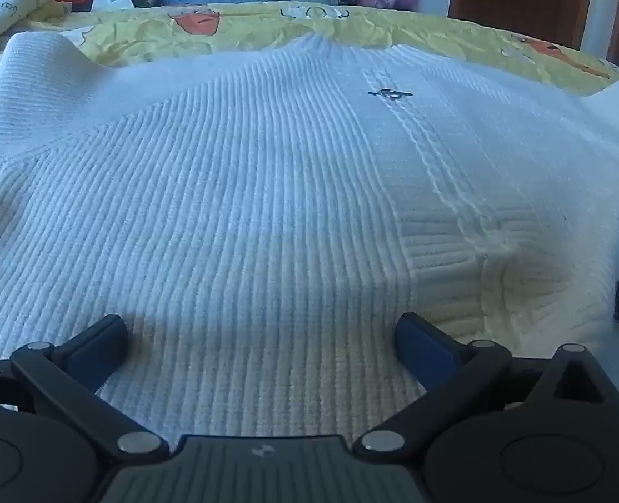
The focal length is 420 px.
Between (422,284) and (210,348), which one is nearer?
(210,348)

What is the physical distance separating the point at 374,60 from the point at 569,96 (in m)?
0.206

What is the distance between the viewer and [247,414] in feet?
0.376

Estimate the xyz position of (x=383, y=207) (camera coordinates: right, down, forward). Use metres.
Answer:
(0.034, -0.020, 0.190)

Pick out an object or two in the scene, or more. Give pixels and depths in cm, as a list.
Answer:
- white ribbed sweater [222, 183]: 19.2 cm
- small dark emblem [390, 93]: 29.8 cm

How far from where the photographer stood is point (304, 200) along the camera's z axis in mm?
188

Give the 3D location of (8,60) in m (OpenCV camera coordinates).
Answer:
(-0.227, -0.144, 0.231)

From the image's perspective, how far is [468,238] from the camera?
179 millimetres

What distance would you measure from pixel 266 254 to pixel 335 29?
39.1 cm

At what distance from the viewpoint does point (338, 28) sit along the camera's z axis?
1.477 ft

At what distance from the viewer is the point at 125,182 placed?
7.26 inches

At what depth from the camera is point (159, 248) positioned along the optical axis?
0.157 metres

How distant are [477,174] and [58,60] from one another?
1.017 ft

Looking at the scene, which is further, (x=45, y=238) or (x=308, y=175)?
(x=308, y=175)

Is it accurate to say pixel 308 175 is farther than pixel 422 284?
Yes

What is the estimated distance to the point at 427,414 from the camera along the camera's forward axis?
0.069 m

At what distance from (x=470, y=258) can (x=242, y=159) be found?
0.121 m

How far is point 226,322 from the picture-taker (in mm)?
136
